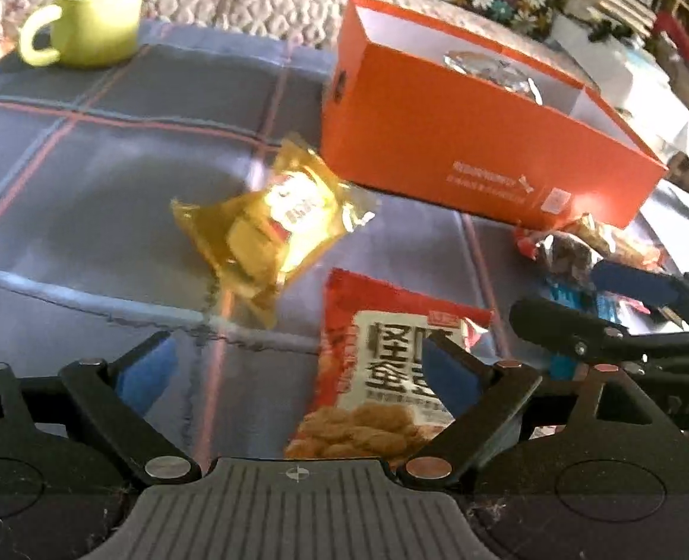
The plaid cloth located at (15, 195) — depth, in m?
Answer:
0.211
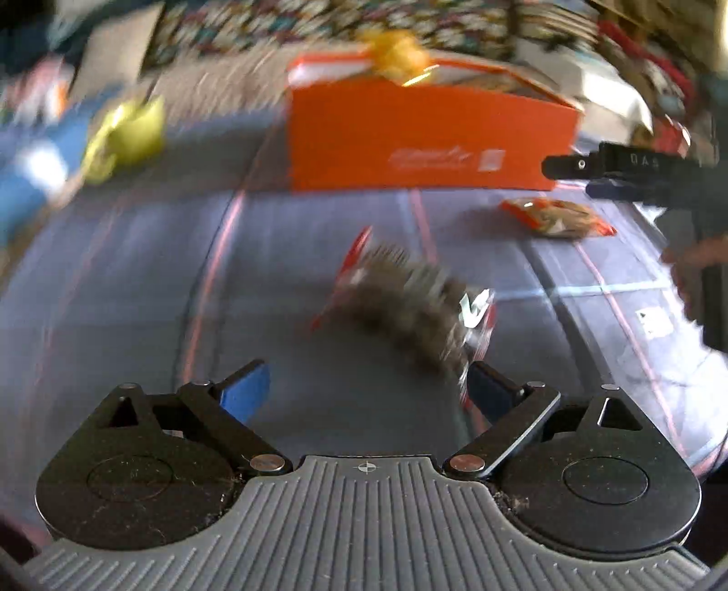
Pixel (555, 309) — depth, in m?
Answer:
0.216
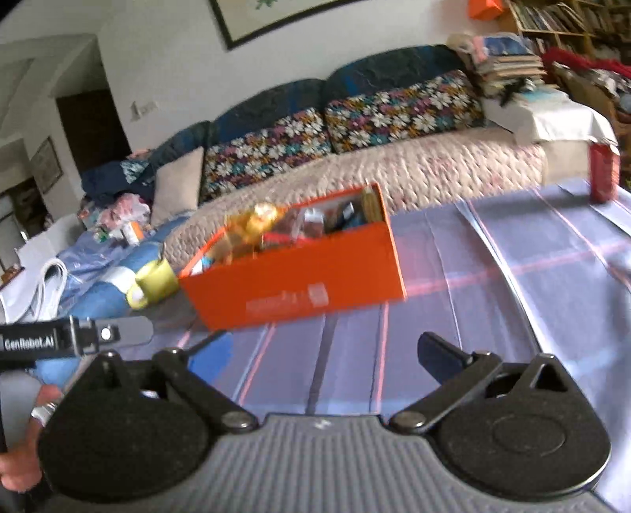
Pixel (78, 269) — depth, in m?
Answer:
0.908
